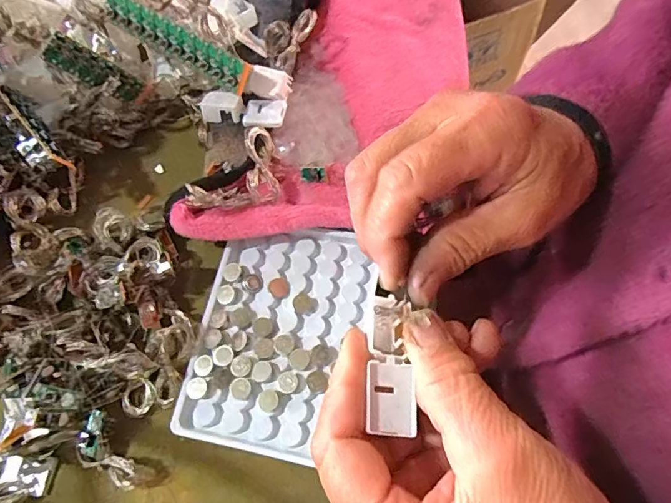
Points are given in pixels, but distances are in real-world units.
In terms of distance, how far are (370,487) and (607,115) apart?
0.641 ft

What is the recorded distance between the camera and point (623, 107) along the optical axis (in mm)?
234

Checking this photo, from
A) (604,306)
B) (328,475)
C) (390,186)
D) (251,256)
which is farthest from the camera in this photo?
(251,256)

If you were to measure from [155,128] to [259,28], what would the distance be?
106 millimetres

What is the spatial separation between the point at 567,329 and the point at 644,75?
0.127 meters

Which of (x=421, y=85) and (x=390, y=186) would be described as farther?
(x=421, y=85)

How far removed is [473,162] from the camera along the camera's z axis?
0.638 feet

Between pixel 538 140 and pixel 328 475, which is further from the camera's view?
pixel 538 140

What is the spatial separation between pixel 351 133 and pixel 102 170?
171mm

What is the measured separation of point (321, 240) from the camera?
299 mm

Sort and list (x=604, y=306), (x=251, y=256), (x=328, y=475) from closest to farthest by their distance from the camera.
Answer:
(x=328, y=475)
(x=604, y=306)
(x=251, y=256)

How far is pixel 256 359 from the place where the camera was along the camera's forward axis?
26.8cm

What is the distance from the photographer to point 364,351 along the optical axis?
194 millimetres

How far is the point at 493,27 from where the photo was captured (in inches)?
37.27

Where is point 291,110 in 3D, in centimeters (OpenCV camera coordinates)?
(-3.0, -9.7, 33.5)

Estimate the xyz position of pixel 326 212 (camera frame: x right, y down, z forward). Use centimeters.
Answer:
(-0.6, -2.3, 28.7)

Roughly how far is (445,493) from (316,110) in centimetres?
25.0

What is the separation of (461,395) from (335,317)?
0.115 meters

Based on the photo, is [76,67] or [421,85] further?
[421,85]

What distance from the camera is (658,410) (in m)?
0.189

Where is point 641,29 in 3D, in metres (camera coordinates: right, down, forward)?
(0.157, -0.114, 0.258)

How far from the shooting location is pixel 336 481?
168 mm

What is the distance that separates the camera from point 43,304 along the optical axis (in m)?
0.277
